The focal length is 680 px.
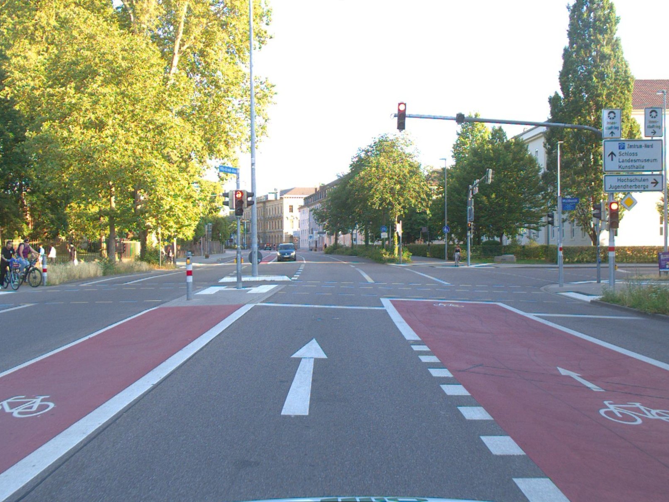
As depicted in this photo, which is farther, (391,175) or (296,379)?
(391,175)

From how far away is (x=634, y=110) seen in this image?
6383 centimetres

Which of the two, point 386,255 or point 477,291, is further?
point 386,255

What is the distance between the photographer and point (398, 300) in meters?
18.9

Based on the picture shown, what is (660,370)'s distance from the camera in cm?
868

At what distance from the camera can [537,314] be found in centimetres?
1619

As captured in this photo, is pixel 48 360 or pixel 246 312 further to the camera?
pixel 246 312

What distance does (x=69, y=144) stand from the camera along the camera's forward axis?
3711 centimetres

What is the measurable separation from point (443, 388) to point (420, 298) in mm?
12288

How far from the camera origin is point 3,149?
66867mm

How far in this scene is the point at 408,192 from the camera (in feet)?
178

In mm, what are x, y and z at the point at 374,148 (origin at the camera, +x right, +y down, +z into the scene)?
(3760, -9255, 64043)

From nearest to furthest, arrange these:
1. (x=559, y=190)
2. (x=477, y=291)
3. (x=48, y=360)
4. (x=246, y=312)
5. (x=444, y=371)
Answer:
(x=444, y=371)
(x=48, y=360)
(x=246, y=312)
(x=477, y=291)
(x=559, y=190)

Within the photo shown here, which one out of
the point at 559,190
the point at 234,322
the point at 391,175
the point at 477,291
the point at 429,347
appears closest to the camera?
the point at 429,347

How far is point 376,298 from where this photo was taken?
63.5 ft

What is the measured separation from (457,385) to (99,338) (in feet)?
21.6

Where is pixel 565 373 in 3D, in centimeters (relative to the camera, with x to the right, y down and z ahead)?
(283, 143, 826)

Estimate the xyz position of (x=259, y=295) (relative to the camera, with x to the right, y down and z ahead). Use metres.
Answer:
(-2.24, 1.25, 20.16)

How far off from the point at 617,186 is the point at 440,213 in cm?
4389

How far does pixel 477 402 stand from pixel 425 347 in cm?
356

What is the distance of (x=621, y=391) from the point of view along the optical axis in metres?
7.33

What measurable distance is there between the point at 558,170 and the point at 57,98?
37.0 m

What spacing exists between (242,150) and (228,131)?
3.77 m
